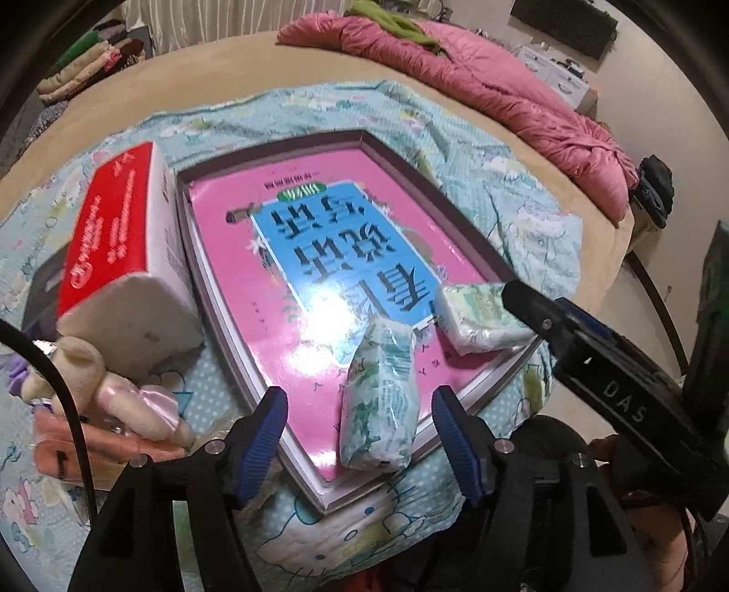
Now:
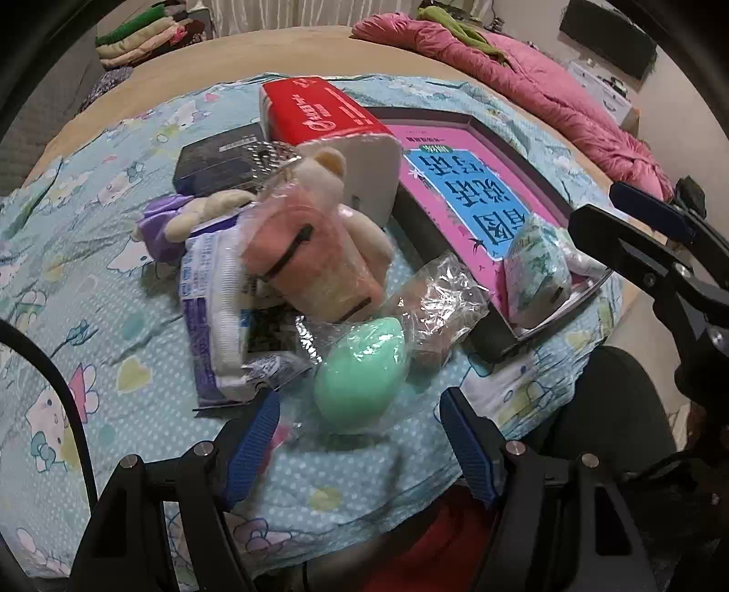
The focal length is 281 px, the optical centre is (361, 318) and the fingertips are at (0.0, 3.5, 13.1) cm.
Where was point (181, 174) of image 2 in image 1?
[29, 318]
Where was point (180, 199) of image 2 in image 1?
[23, 361]
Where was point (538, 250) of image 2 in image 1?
[367, 390]
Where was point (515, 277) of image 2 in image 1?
[344, 416]
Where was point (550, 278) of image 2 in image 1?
[368, 449]
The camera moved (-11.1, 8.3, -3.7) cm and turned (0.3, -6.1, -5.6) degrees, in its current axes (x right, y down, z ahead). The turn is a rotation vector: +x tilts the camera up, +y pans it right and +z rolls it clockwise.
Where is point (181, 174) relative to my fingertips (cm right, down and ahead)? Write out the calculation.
In image 1: (29, 318)
Lens distortion: too large to triangulate
Depth by eye: about 14.9 cm
Right of the camera: about -12.8 cm
Down from the camera: about -10.3 cm
Offset = (right, down, depth) - fingertips = (-12.8, -10.3, 14.9) - (0.0, 3.5, 13.1) = (-12.8, -13.8, 1.8) cm
Between the fingers? no
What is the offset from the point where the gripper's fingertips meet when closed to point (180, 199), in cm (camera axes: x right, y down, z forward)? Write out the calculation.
In image 1: (23, 361)
Lens distortion: too large to triangulate
Depth by eye: about 14.1 cm
Right of the camera: about -11.7 cm
Down from the camera: about -7.7 cm
Offset = (right, down, depth) - fingertips = (-11.7, -7.7, 14.1) - (0.0, 3.5, 13.1) = (-11.7, -11.2, 1.0) cm
Between the fingers? no
